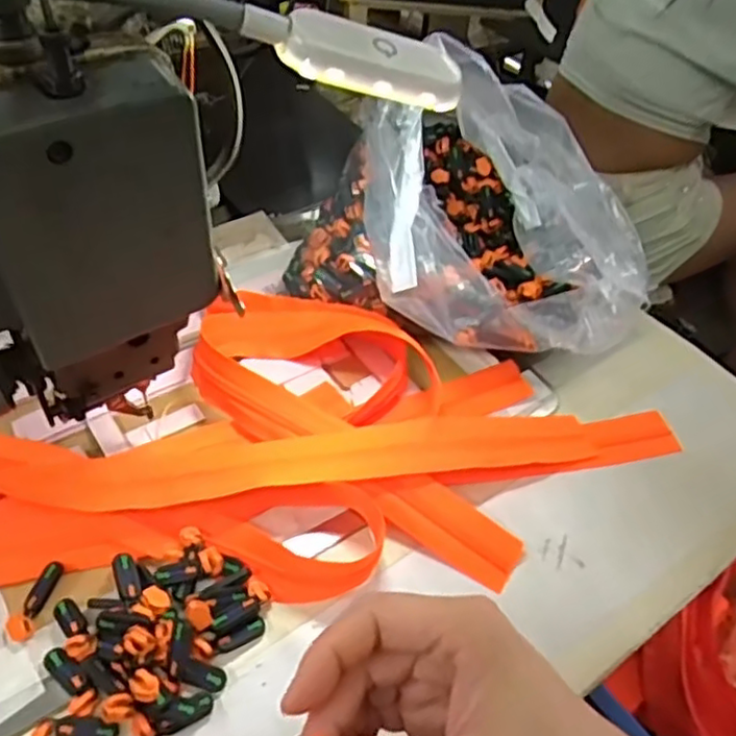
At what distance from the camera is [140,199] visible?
255mm

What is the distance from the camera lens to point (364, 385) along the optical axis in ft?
1.50

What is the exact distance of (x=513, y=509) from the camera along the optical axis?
0.41 m

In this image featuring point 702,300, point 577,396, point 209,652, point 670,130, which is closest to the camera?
point 209,652

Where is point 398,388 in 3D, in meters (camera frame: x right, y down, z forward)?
(0.020, 0.013, 0.453)

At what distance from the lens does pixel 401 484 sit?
0.39 m

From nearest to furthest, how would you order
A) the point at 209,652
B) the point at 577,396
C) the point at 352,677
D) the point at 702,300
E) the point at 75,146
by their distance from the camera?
1. the point at 75,146
2. the point at 352,677
3. the point at 209,652
4. the point at 577,396
5. the point at 702,300

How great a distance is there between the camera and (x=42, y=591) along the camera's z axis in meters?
0.35

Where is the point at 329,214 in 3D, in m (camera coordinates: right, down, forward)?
(-0.026, -0.105, 0.476)

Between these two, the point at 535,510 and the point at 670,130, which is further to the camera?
the point at 670,130

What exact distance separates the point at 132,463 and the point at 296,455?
3.50 inches

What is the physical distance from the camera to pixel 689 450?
1.474 ft

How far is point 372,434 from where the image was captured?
393 mm

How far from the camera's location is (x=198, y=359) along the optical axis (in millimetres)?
419

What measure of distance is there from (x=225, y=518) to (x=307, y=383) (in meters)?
0.12

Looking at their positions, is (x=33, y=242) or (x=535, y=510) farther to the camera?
(x=535, y=510)

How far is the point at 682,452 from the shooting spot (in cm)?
44.6

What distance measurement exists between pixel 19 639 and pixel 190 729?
9.3cm

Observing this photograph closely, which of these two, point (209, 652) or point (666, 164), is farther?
point (666, 164)

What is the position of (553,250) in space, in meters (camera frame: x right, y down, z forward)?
(0.116, -0.074, 0.439)

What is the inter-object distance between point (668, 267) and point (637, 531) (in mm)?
726

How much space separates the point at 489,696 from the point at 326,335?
0.888 ft

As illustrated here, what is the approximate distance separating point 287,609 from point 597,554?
0.18 m
